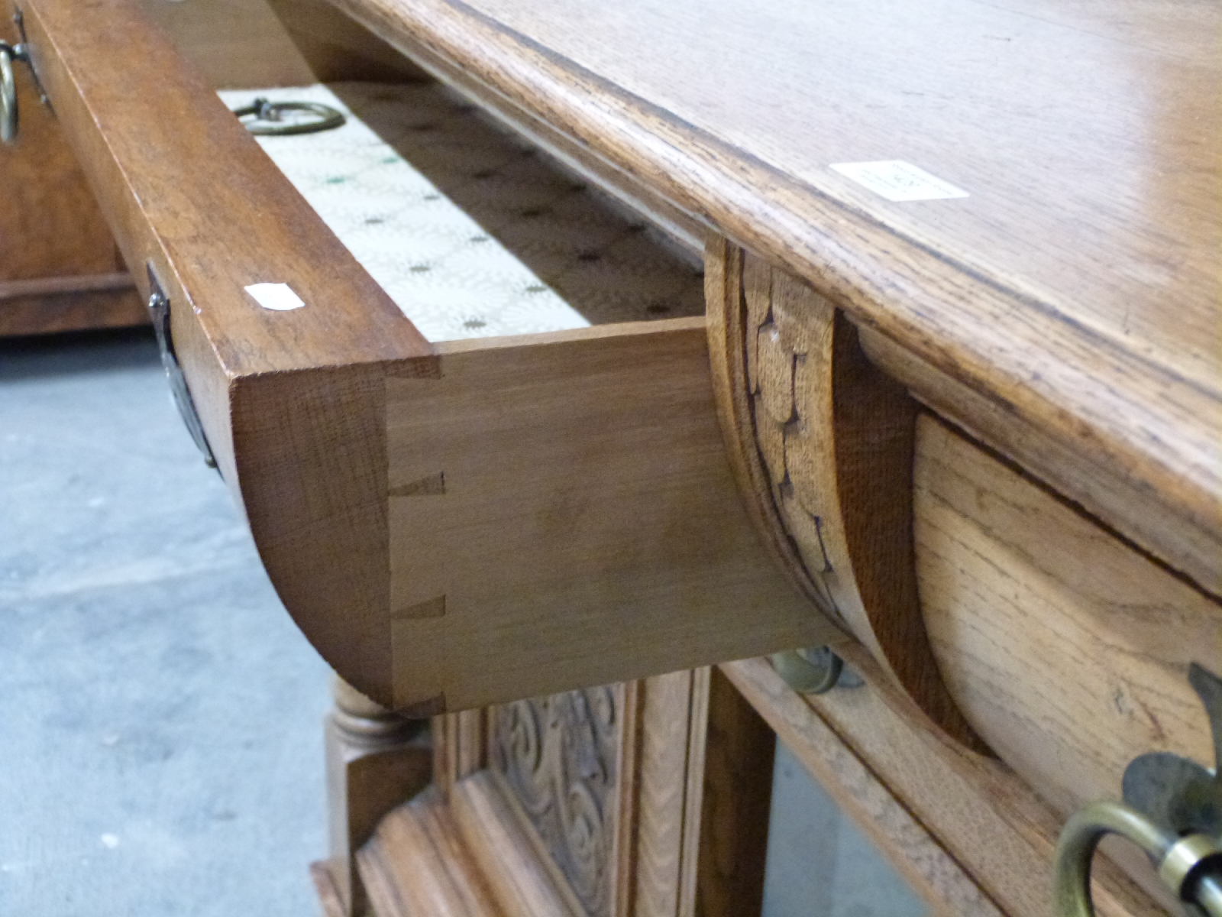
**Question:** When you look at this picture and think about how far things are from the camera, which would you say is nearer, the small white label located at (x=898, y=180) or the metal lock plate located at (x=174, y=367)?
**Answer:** The small white label is nearer the lens.

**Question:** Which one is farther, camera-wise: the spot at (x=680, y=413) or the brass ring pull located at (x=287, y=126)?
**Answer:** The brass ring pull located at (x=287, y=126), I'd say.

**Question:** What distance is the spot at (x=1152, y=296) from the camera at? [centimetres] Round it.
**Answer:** Around 55 centimetres.

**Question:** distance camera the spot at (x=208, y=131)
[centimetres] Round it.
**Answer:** 89 centimetres, roughly.

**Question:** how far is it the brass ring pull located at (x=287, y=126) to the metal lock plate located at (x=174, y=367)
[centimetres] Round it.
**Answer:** Around 43 centimetres, point to point.

